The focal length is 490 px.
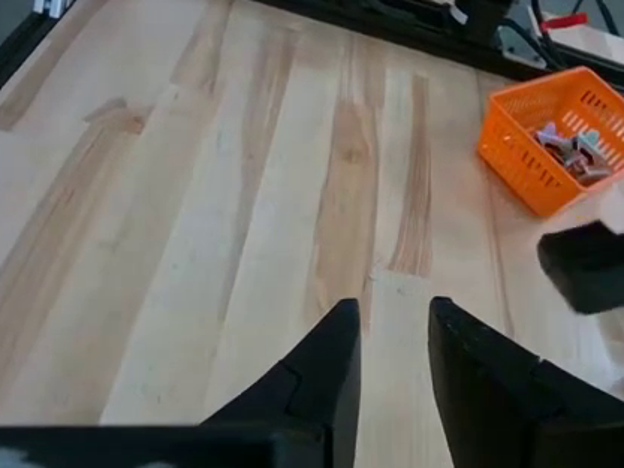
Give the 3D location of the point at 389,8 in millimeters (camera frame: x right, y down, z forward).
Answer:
(82, -235, 504)

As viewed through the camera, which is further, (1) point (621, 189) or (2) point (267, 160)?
(1) point (621, 189)

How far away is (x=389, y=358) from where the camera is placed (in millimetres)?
295

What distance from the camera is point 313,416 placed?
0.060 metres

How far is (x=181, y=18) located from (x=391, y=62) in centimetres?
19.9

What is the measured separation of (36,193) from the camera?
12.41 inches

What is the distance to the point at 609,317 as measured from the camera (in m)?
0.348

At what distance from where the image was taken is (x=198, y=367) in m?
0.271

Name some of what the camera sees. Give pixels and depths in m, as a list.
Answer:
- orange basket (570,138): 0.435 m

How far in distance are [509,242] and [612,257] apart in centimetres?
17.2

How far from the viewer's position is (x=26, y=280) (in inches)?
11.09

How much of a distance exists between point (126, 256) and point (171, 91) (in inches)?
6.05

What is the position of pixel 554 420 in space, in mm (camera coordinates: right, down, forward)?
(30, 23, 57)

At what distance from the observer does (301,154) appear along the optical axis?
1.251 ft

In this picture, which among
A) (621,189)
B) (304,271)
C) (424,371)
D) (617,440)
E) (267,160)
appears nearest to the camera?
(617,440)

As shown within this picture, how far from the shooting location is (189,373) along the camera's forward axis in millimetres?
268

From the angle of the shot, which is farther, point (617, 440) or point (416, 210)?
point (416, 210)

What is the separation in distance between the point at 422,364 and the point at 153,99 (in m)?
0.276
